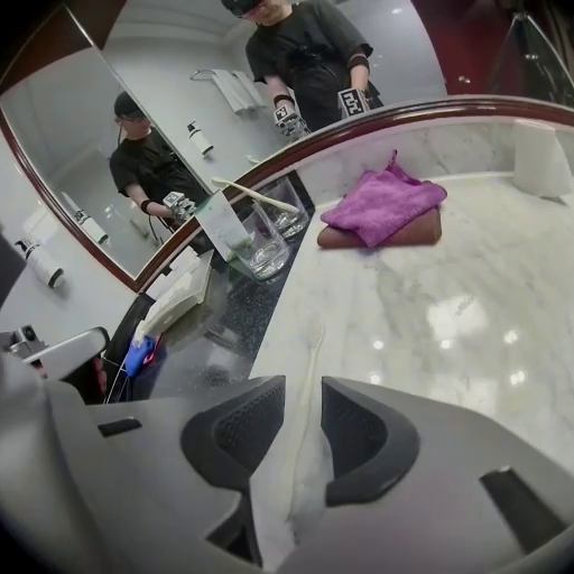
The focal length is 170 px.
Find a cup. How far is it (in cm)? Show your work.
Position in the image: (262, 250)
Edge pixels: (242, 224), (278, 270)
Size in the image = sqrt((278 - 242)^2 + (270 - 224)^2) = 58 px
Actual size: about 8.7 cm
Depth = focal length * actual size / size in the image = 170 * 8.7 / 58 = 25.5 cm
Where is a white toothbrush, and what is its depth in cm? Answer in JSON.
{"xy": [283, 206], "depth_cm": 29.0}
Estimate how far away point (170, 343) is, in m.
0.304
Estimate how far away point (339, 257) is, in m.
0.218
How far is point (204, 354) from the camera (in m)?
0.228
